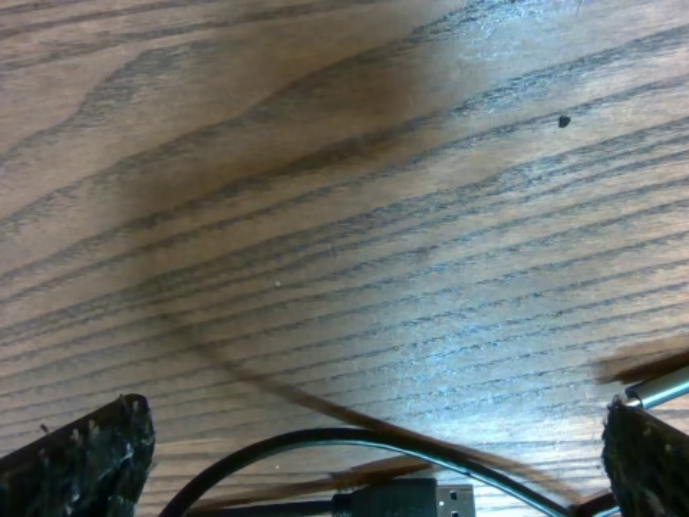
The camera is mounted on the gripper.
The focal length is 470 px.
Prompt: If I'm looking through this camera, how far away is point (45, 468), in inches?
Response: 2.7 in

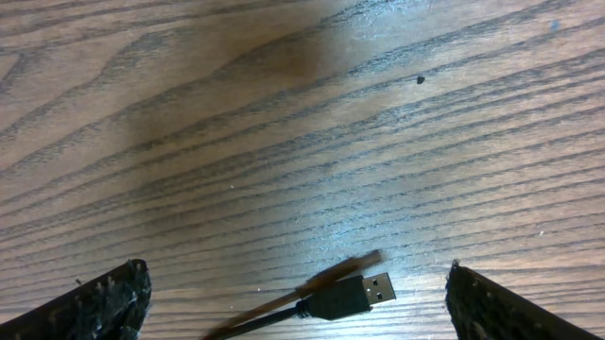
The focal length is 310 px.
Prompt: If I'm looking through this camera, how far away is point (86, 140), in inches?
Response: 5.0 in

